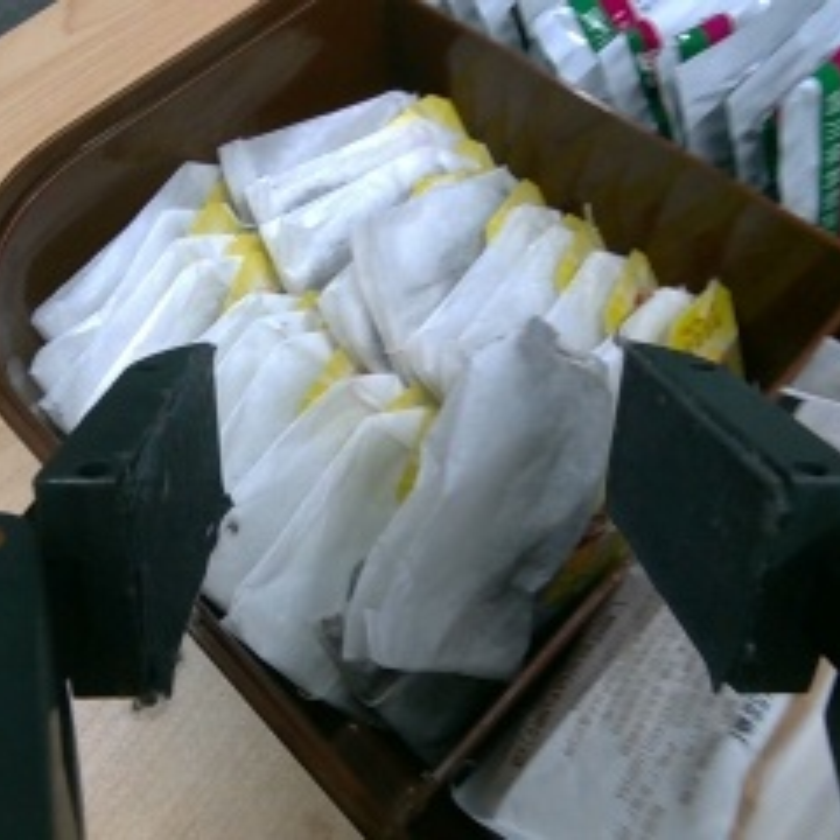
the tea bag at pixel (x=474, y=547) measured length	53 mm
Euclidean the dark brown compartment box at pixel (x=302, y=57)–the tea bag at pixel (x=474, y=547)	121 mm
